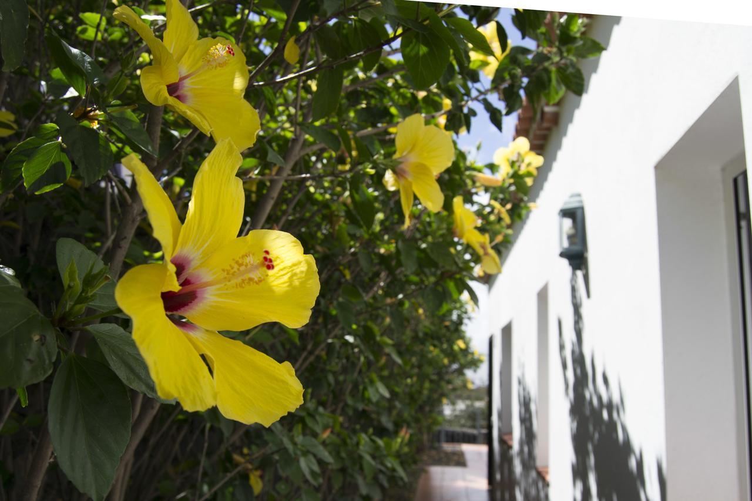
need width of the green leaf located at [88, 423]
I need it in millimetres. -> 39
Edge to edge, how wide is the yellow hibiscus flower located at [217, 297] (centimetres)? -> 13.1
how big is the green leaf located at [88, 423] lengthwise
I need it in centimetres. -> 6.8
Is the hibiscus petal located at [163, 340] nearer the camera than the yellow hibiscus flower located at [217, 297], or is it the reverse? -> hibiscus petal
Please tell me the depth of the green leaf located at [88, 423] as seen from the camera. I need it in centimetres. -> 47.0
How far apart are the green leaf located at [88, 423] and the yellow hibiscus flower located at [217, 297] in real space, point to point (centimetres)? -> 9.0
